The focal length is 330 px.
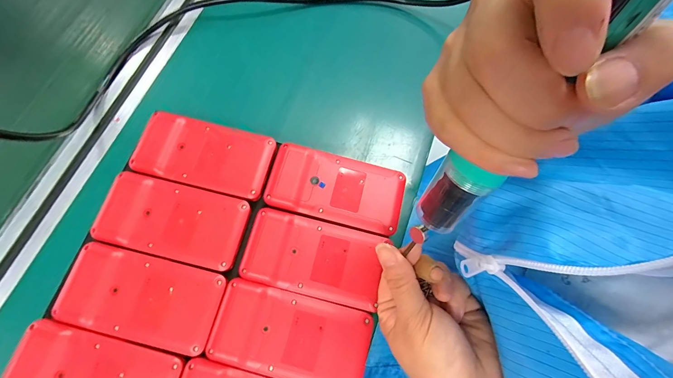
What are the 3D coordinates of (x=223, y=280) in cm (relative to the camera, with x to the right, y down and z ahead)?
(-9.1, 7.4, 26.7)

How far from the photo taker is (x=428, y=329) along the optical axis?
213mm

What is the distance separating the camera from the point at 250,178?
296 mm

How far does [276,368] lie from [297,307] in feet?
0.150

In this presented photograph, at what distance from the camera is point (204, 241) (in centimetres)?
27.5

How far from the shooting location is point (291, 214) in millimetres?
287

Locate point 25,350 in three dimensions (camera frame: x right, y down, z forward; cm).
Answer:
(-22.9, 11.9, 24.3)

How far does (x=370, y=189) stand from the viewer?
29.9cm

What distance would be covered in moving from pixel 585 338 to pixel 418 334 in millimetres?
93

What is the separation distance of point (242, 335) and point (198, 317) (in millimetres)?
37

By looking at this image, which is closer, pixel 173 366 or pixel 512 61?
pixel 512 61

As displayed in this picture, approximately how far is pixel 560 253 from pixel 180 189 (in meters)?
0.278

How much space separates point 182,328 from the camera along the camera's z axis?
255 mm

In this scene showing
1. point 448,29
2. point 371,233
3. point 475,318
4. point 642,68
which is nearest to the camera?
point 642,68

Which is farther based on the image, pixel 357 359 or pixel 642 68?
pixel 357 359

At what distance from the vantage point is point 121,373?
24.3cm

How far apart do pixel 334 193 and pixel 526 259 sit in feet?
0.535

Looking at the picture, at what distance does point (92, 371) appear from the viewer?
0.242 metres

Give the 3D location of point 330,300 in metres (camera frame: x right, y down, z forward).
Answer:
(-0.005, 0.091, 0.266)

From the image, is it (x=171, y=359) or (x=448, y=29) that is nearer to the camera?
(x=171, y=359)

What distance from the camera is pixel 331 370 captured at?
9.80 inches

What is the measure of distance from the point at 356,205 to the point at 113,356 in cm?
21.9

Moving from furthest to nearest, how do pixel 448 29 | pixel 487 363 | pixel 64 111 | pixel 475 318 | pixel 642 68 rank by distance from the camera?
pixel 64 111 > pixel 448 29 > pixel 475 318 > pixel 487 363 > pixel 642 68
